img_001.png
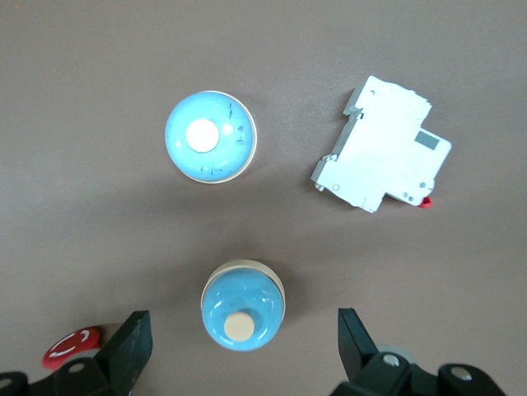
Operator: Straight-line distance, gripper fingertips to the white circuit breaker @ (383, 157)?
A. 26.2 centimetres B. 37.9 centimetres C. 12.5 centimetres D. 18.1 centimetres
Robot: C.
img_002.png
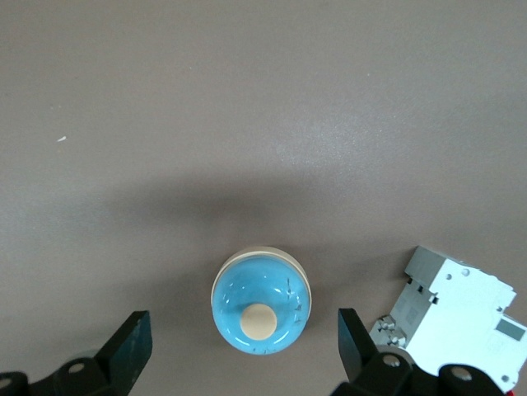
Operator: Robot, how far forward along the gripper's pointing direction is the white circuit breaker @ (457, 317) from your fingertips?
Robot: 0.8 centimetres.
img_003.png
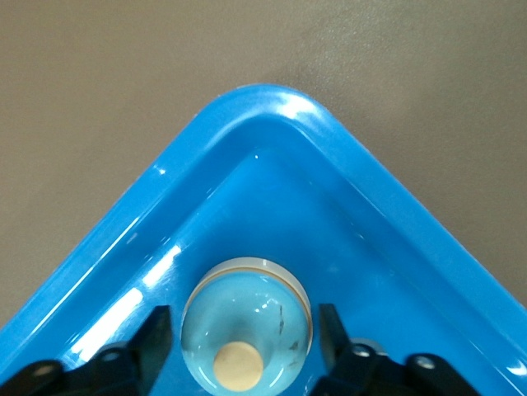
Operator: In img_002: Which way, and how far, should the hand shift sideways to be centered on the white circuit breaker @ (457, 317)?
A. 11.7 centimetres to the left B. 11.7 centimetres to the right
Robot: B.
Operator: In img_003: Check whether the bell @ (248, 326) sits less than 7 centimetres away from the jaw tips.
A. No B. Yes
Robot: B.
